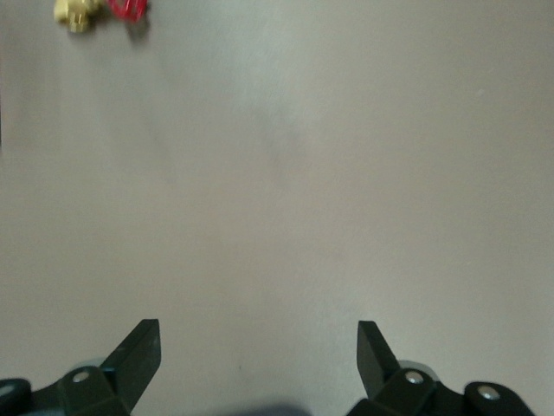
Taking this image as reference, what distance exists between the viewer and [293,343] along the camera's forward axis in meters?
0.318

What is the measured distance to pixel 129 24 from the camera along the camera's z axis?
0.292 metres

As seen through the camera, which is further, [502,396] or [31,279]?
[31,279]

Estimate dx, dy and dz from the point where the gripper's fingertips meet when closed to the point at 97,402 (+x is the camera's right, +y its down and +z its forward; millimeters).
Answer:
(-37, -13, -78)

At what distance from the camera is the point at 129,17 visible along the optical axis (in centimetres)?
27.0

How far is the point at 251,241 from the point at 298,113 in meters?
0.122

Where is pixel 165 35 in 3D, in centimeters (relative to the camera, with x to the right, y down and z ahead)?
(-10.0, -15.4, 29.2)

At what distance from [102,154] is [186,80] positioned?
102 millimetres

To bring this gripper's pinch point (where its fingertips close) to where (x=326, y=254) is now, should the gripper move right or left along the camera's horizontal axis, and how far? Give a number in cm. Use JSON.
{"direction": "right", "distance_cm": 5.4}

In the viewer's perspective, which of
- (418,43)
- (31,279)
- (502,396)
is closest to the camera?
(502,396)

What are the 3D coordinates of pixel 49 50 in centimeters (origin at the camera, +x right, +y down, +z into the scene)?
(-20.3, -14.2, 29.4)

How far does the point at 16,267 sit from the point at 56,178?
9.3cm

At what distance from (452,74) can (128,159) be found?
299 millimetres

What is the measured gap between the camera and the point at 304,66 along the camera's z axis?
0.965ft

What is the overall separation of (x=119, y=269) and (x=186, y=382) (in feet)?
0.415

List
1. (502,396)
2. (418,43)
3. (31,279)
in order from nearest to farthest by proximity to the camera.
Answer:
(502,396), (418,43), (31,279)

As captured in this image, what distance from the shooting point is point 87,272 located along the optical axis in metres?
0.313

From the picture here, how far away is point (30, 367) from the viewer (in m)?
0.322

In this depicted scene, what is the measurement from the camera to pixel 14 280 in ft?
1.029

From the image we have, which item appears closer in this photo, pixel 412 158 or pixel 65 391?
pixel 65 391

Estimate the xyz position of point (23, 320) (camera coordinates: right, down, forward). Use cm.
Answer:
(-24.4, 10.3, 31.7)

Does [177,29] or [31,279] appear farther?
[31,279]

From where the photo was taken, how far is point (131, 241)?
12.20 inches

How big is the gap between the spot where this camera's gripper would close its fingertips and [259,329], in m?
0.161

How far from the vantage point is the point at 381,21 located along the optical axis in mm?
290

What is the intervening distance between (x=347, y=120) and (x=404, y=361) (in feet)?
0.764

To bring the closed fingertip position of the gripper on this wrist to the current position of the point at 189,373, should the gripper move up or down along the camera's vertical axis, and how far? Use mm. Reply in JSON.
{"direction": "down", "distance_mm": 93}
